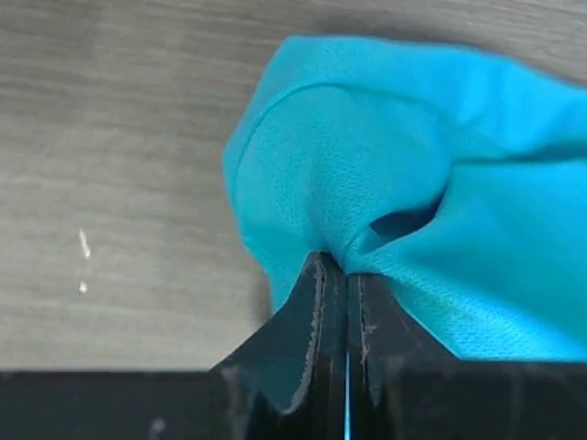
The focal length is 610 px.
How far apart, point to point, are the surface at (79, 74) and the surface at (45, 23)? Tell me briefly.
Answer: approx 2.0 centimeters
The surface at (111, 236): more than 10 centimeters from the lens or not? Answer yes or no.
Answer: Yes.
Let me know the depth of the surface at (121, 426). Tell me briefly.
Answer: 3.3 centimeters from the camera.
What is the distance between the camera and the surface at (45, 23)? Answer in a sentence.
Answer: The surface at (45, 23) sits about 21.9 centimeters away.
